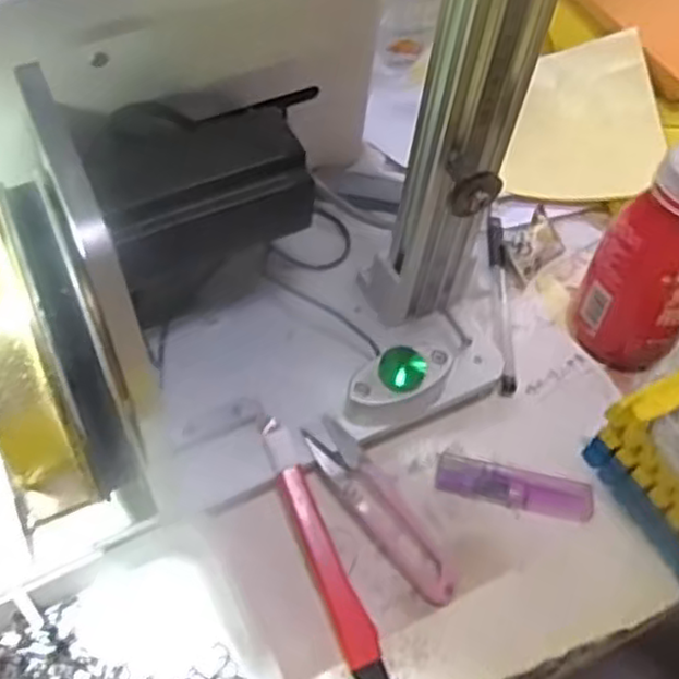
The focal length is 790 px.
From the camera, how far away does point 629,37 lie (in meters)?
0.579

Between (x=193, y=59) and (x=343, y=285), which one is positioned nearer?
(x=193, y=59)

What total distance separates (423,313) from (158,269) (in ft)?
0.506

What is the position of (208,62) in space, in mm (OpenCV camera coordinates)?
(-68, -145, 392)

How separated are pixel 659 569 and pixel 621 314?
0.427 feet

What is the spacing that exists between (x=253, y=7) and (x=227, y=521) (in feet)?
0.827

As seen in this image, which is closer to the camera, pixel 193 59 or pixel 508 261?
pixel 193 59

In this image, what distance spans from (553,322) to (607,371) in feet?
0.136

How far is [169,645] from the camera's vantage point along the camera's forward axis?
377 mm

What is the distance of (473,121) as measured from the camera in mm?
334

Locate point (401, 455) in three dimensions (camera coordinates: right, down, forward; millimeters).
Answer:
(31, 60, 442)

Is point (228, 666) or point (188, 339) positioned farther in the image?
point (188, 339)

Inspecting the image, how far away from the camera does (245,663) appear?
1.246 feet

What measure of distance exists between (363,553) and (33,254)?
0.248m

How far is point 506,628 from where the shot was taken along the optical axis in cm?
40.3

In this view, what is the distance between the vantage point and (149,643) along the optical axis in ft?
1.235

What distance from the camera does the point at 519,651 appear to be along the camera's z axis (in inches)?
15.71

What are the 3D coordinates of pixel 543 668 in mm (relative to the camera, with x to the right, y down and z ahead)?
(91, 149, 398)

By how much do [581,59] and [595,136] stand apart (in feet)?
0.210

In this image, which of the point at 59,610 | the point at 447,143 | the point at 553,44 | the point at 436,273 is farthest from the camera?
the point at 553,44

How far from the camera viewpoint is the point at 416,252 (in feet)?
1.343

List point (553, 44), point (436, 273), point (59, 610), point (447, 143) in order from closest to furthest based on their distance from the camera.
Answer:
point (447, 143) → point (59, 610) → point (436, 273) → point (553, 44)

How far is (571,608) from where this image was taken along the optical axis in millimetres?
413
